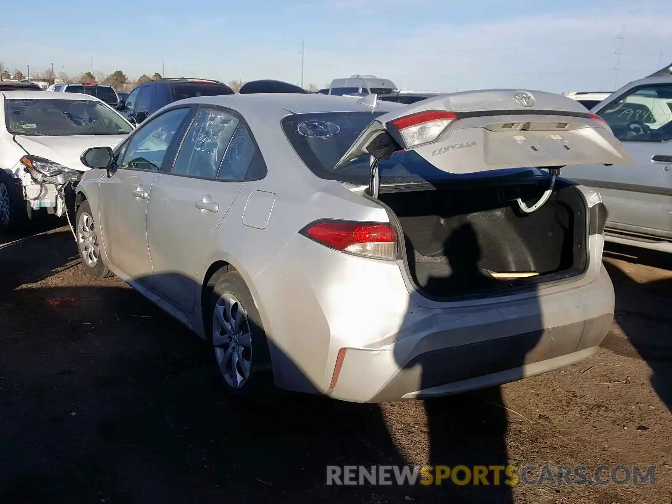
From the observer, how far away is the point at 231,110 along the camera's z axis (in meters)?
3.87

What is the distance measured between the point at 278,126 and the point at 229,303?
100 cm

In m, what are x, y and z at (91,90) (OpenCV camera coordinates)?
(-7.20, -4.76, 18.80)

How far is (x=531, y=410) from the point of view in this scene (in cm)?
365

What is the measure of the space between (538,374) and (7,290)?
456 centimetres

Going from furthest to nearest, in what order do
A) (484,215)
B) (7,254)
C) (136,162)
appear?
(7,254), (136,162), (484,215)

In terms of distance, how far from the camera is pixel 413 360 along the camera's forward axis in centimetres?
281

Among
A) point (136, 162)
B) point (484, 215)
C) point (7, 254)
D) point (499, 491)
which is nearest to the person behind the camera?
point (499, 491)

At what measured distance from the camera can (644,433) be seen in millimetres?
3406

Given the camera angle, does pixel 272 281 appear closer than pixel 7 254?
Yes

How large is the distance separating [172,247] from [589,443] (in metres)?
2.66

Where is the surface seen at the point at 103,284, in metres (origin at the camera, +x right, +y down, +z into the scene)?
(-2.09, 0.30, 5.74)

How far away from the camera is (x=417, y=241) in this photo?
13.3ft

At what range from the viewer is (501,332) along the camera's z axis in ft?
9.84

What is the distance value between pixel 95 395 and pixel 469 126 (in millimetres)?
2576

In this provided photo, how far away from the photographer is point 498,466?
307cm

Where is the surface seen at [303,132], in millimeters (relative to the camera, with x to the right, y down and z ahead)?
(-178, -650, 3488)

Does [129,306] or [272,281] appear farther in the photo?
[129,306]

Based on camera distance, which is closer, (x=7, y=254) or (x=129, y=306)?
(x=129, y=306)

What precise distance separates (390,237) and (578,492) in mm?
1438

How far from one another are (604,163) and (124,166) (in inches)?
138

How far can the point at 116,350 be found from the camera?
432cm

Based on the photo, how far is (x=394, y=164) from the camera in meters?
3.51
